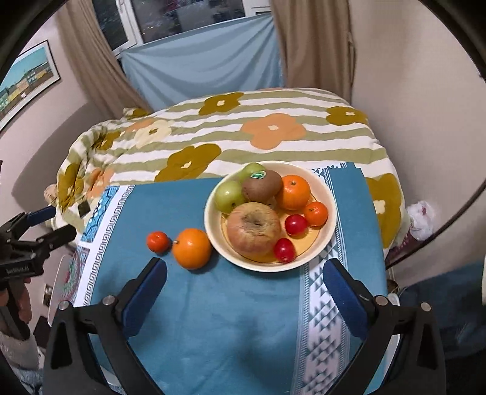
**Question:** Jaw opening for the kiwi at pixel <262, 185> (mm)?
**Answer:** roughly 58 mm

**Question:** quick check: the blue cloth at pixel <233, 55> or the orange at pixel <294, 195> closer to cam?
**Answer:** the orange

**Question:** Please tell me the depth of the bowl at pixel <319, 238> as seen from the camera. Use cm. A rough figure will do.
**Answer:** roughly 25 cm

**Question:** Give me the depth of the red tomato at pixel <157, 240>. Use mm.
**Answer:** roughly 280 mm

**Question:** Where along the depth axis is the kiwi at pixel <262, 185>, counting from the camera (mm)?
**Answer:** roughly 243 mm

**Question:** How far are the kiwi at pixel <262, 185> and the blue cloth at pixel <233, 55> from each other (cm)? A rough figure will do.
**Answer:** roughly 140 cm

